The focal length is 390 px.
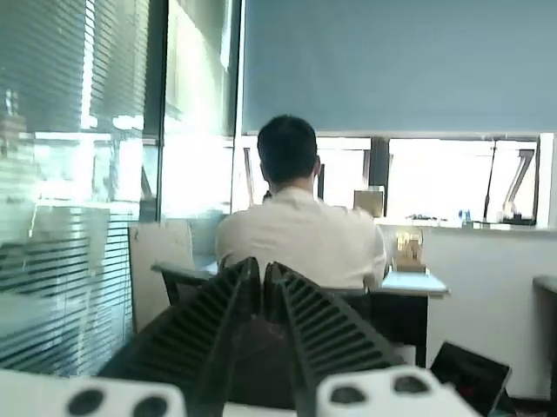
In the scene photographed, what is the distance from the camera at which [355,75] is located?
6.309ft

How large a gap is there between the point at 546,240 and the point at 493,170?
1.357 ft

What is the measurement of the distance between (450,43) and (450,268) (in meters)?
1.097

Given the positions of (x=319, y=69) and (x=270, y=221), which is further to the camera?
(x=319, y=69)

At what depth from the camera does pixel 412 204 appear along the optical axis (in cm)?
202.6

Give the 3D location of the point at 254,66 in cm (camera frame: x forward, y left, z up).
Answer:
(199.5, 9.5, 68.6)

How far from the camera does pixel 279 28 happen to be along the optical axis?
1.966 metres

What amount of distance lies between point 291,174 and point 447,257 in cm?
143.4

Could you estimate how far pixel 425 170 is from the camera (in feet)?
6.567

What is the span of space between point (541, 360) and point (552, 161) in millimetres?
977

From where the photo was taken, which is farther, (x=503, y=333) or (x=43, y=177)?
(x=503, y=333)

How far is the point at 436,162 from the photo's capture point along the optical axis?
6.518 feet

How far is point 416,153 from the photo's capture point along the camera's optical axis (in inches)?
78.69

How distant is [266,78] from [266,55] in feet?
0.375

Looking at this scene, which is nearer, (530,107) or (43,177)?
(43,177)

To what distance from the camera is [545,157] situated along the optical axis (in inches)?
75.03

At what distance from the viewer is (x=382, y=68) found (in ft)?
6.243

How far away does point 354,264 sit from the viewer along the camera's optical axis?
0.866 meters

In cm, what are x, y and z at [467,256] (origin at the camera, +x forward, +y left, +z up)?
(200.0, -97.8, -27.4)

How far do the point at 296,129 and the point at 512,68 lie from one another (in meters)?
1.436

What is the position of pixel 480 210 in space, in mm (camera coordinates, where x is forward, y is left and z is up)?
(1958, -1022, -41)
